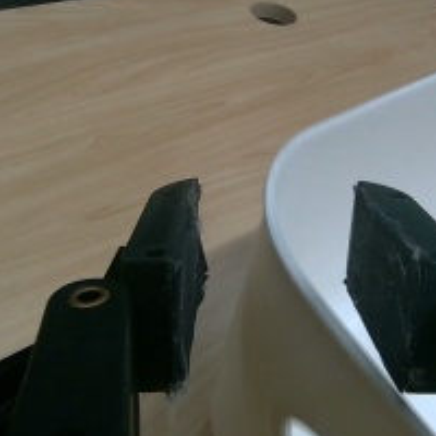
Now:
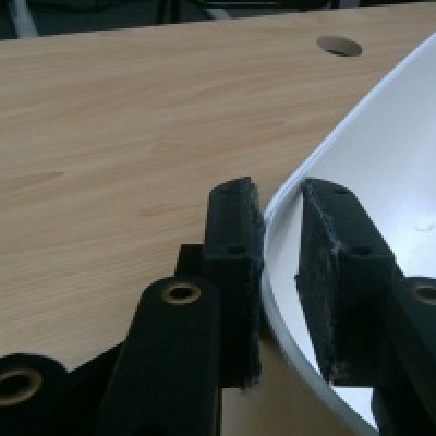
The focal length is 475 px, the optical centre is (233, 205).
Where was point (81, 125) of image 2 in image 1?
[8, 121]
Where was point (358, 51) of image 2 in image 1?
[293, 18]
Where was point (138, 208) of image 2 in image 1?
[83, 211]
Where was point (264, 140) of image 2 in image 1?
[208, 124]
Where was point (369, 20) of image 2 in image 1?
out of view
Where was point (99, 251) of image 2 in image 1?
[47, 265]
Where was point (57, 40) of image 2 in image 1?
out of view
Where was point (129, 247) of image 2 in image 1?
[79, 257]
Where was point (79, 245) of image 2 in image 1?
[24, 260]
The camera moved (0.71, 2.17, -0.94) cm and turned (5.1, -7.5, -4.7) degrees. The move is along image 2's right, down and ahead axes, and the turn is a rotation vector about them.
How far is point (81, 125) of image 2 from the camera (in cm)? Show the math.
Same point in image 1: (8, 121)
Lens distortion: small
With the camera's turn undone = (8, 121) rotated by (-5.1, 7.5, 4.7) degrees = (88, 153)
Disparity in y = 153 - 125 = 28 px
Pixels from centre = 153 - 205 = -52 px
Depth = (focal length * move down - pixels from centre * move ahead) / disparity = (475 * 2.17 - (-52) * (-0.94)) / 28 = (1030.75 - 48.88) / 28 = 981.87 / 28 = 35.1 cm
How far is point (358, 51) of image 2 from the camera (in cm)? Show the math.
Same point in image 1: (293, 18)
Lens distortion: small
With the camera's turn undone = (293, 18) rotated by (-5.1, 7.5, 4.7) degrees = (368, 69)
Disparity in y = 69 - 51 = 18 px
Pixels from centre = 69 - 205 = -136 px
Depth = (focal length * move down - pixels from centre * move ahead) / disparity = (475 * 2.17 - (-136) * (-0.94)) / 18 = (1030.75 - 127.84) / 18 = 902.91 / 18 = 50.2 cm
